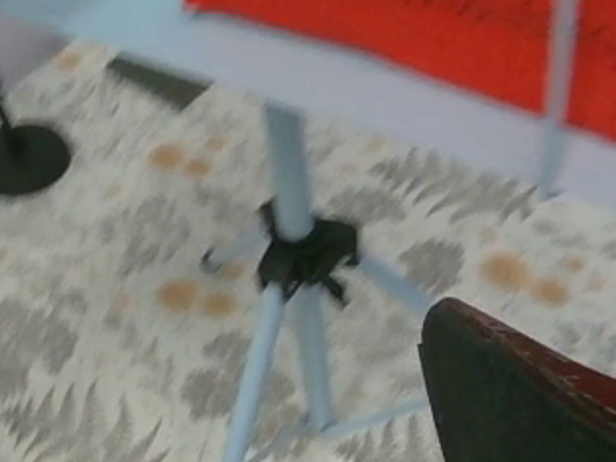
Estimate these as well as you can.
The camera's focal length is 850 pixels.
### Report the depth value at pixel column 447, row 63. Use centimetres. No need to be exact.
26 centimetres.

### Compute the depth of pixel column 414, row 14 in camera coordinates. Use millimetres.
259 millimetres.

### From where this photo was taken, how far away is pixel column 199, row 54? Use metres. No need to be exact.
0.28 metres.

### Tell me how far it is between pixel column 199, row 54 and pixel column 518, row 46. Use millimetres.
101 millimetres.

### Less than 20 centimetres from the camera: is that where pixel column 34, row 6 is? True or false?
False.

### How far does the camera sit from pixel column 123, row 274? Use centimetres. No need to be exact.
80 centimetres.

